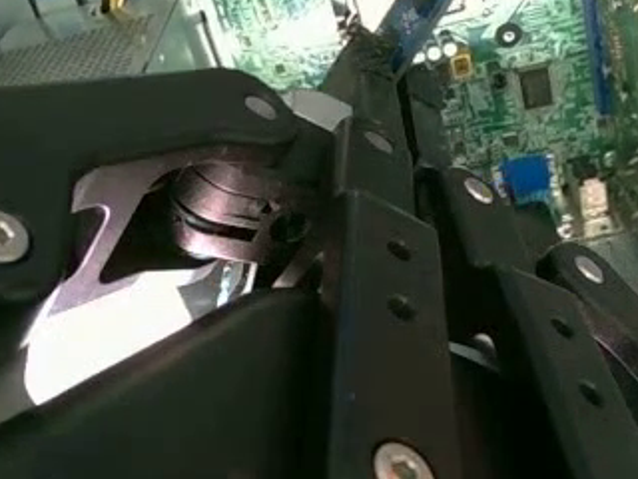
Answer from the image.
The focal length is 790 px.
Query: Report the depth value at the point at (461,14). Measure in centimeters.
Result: 33.8 cm
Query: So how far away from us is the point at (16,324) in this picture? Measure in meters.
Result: 0.072 m
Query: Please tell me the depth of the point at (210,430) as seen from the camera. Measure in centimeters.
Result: 7.0 cm
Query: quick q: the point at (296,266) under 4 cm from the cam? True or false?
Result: false
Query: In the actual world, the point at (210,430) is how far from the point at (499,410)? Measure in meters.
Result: 0.035 m
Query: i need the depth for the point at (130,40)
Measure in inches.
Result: 11.6 in
